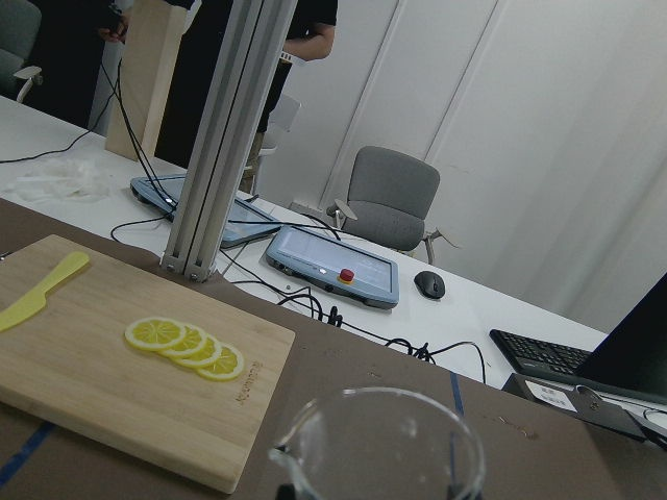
Work out whether the spot at pixel x=25, y=52 or the spot at pixel x=77, y=205 is the more distant one. the spot at pixel x=25, y=52
How long would a straight line from the spot at pixel x=77, y=205 to the spot at pixel x=511, y=307 be? around 1.07 m
In three-dimensional space, how far apart are the spot at pixel x=462, y=111 and the spot at pixel x=222, y=476? around 2.29 m
I want to know how far the spot at pixel x=192, y=201 is from the camera. around 0.61 m
Distance from the spot at pixel x=408, y=172 to the spot at pixel x=192, y=201? around 1.65 m
please estimate depth for the spot at pixel x=511, y=307 around 1.31 m
which of the spot at pixel x=408, y=172 and the spot at pixel x=222, y=476 does the camera see from farther away the spot at pixel x=408, y=172
From the camera, how far is the spot at pixel x=462, y=111? around 2.38 m
